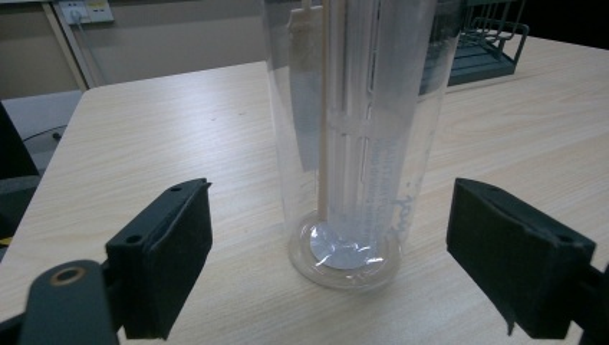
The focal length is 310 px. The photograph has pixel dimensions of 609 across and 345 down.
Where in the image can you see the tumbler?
(355, 135)

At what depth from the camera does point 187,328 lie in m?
0.151

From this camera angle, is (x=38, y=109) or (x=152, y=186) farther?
(x=38, y=109)

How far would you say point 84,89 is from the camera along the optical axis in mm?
1429

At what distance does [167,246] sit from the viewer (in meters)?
0.070

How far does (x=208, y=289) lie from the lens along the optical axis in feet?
0.556

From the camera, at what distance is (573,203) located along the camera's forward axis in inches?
8.64

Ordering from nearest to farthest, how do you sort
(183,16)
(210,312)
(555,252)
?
(555,252) → (210,312) → (183,16)

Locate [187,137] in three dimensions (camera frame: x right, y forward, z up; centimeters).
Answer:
(-12.1, 32.0, 3.7)

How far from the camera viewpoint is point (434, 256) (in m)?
0.184

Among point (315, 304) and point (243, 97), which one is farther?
point (243, 97)

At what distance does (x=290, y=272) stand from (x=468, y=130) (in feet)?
0.806

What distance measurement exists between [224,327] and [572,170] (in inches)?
11.36

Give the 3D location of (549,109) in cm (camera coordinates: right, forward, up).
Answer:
(27.9, 35.2, 7.2)

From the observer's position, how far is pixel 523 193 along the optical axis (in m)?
0.231

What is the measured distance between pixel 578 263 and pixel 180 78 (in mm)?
515

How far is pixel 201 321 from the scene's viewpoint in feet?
0.507

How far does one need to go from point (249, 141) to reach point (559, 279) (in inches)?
10.77
